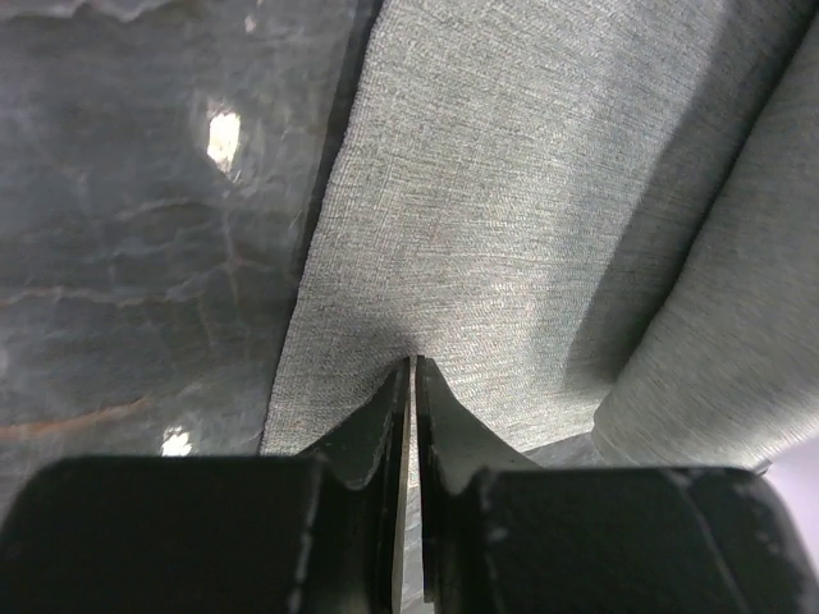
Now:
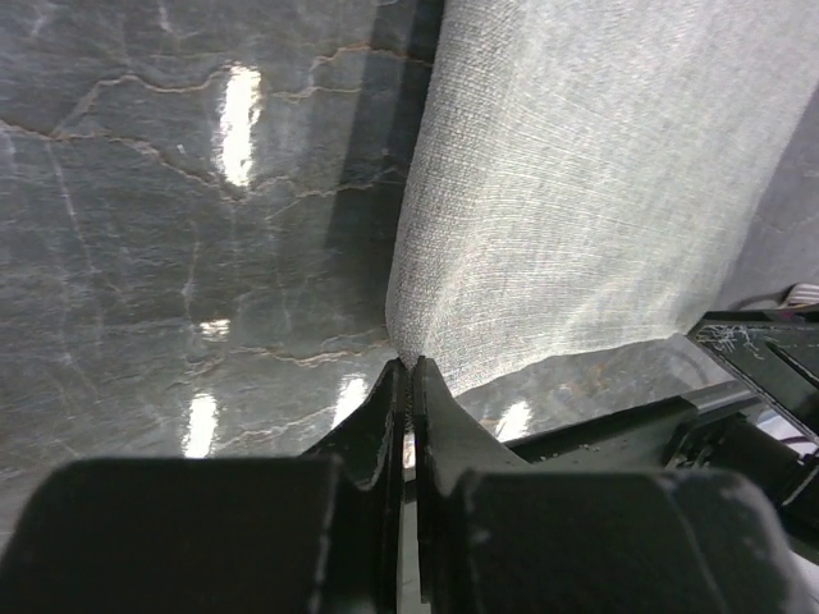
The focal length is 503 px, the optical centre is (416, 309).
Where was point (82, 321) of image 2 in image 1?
out of view
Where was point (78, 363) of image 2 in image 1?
out of view
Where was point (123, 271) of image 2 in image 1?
out of view
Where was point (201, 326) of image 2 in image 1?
out of view
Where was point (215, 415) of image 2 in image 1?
out of view
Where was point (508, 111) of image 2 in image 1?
hidden
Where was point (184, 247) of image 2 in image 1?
out of view
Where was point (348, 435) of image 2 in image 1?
on the gripper
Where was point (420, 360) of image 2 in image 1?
on the gripper
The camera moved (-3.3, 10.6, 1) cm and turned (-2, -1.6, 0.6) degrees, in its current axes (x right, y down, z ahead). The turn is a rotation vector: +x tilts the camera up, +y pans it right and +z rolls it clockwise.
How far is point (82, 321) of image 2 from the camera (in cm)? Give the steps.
In image 1: out of view, so can't triangulate
Estimated depth ~ 11.9 cm
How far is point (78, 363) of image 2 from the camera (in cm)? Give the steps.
In image 1: out of view, so can't triangulate
Estimated depth ~ 12.3 cm
